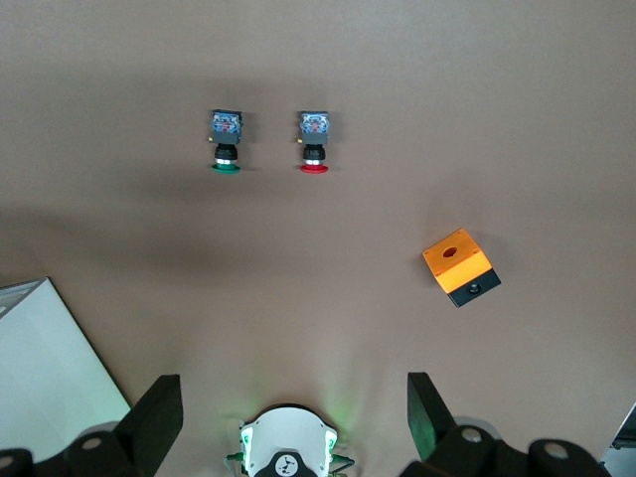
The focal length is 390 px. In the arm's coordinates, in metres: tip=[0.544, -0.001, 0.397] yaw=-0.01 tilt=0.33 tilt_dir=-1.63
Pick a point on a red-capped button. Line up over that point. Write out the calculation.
Red-capped button: at (313, 138)
Where the gripper would land: (313, 163)
Gap right in the picture ≈ 0.001 m
Gap up in the picture ≈ 0.032 m
Picture right, in the arm's axes = (cos(yaw), sin(yaw)) = (cos(-0.01), sin(-0.01)) = (1.000, -0.010)
Picture up, in the arm's axes = (-sin(yaw), cos(yaw)) = (0.010, 1.000)
Move = gap right × picture right + gap up × picture up = 0.001 × (1.000, -0.010) + 0.032 × (0.010, 1.000) = (0.001, 0.032) m
New position = tip + move = (0.544, -0.001) + (0.001, 0.032) = (0.545, 0.031) m
Distance to move = √(0.001² + 0.032²) = 0.032 m
Lined up to begin with (within 0.02 m)? 0.032 ≥ 0.02, so no
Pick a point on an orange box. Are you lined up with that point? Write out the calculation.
Orange box: at (460, 264)
Where the gripper would land: (313, 163)
Gap right in the picture ≈ 0.199 m
Gap up in the picture ≈ -0.130 m
Picture right, in the arm's axes = (cos(yaw), sin(yaw)) = (cos(-0.01), sin(-0.01)) = (1.000, -0.010)
Picture up, in the arm's axes = (-sin(yaw), cos(yaw)) = (0.010, 1.000)
Move = gap right × picture right + gap up × picture up = 0.199 × (1.000, -0.010) + (-0.130) × (0.010, 1.000) = (0.198, -0.132) m
New position = tip + move = (0.544, -0.001) + (0.198, -0.132) = (0.742, -0.133) m
Distance to move = √(0.198² + (-0.132)²) = 0.238 m
Lined up (within 0.02 m)? 0.238 ≥ 0.02, so no
